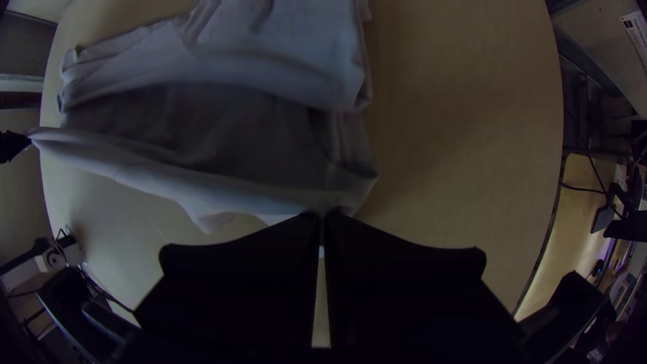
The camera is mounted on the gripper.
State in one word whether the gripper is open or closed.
Closed

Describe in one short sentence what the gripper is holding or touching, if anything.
The gripper's tips are at the edge of a pale, bluish-grey piece of fabric and appear to be touching it.

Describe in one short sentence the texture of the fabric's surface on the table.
The fabric looks soft and matte, with folds and creases.

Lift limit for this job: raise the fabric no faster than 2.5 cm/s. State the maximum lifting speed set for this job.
2.5 cm/s

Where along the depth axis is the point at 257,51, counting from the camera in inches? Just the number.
6.9

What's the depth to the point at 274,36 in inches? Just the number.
6.8

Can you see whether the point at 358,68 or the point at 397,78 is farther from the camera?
point at 397,78

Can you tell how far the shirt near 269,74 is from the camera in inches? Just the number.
7.0

